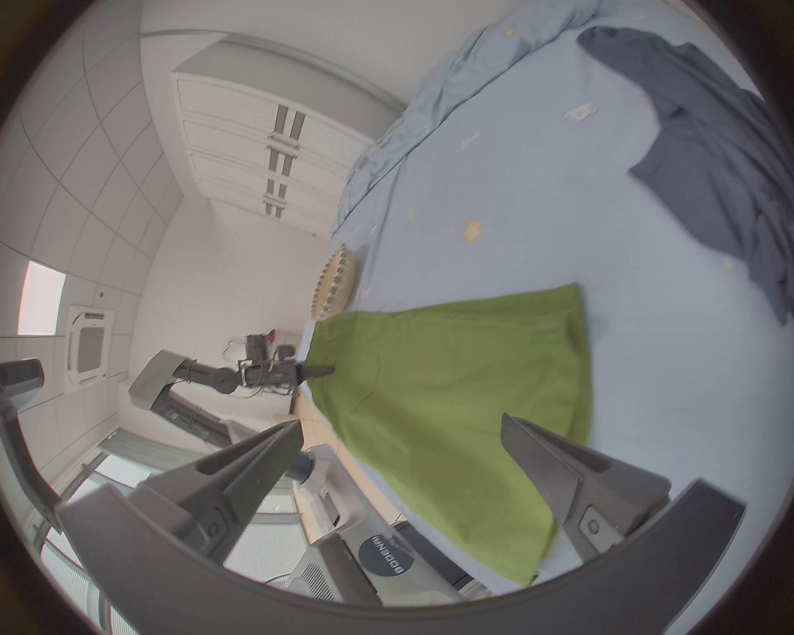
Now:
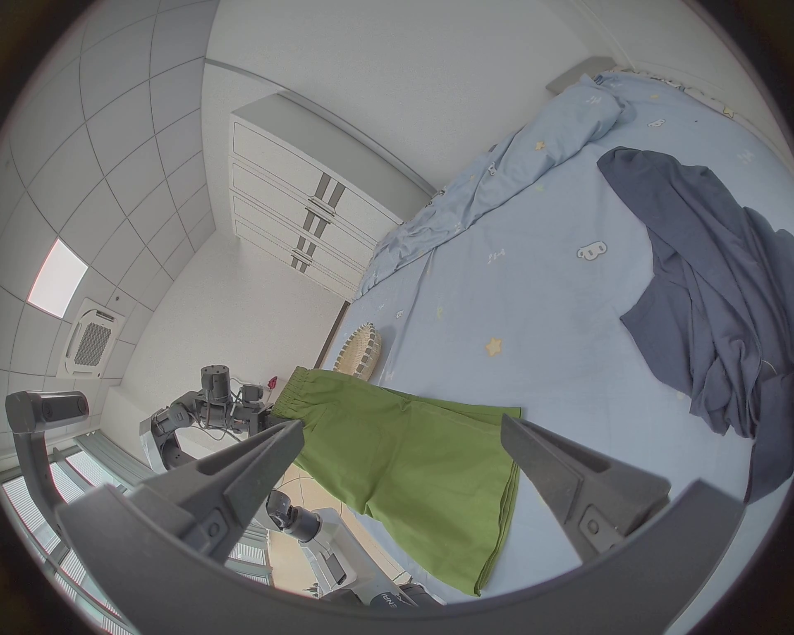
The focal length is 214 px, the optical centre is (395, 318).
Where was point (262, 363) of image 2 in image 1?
[259, 319]
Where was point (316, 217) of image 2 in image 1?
[281, 154]
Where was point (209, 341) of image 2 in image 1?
[200, 310]
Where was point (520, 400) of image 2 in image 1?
[513, 285]
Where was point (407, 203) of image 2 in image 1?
[378, 122]
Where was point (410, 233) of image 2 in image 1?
[379, 146]
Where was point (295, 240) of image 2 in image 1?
[263, 184]
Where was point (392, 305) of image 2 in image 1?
[366, 224]
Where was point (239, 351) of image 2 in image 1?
[232, 313]
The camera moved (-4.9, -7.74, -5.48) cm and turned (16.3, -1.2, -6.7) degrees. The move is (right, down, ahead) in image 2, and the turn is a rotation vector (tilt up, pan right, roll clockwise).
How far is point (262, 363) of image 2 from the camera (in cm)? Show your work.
Match in image 1: (259, 319)
Lens distortion: too large to triangulate
Depth ≈ 315.3 cm
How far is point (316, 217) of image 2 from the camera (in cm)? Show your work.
Match in image 1: (281, 154)
Lens distortion: too large to triangulate
Depth ≈ 163.0 cm
